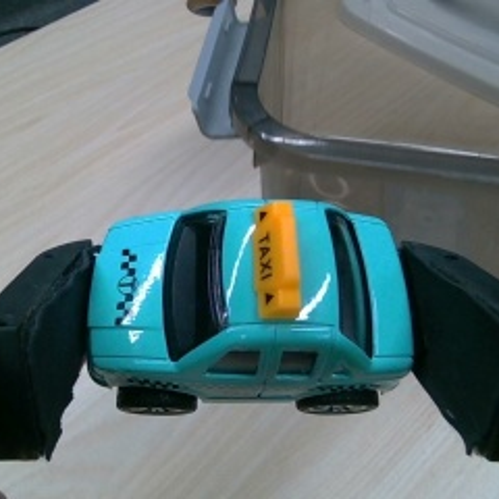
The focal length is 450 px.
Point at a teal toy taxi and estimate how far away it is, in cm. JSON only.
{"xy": [248, 308], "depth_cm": 6.7}
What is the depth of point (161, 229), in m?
0.079
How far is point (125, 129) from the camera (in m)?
0.349
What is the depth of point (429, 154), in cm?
15.3
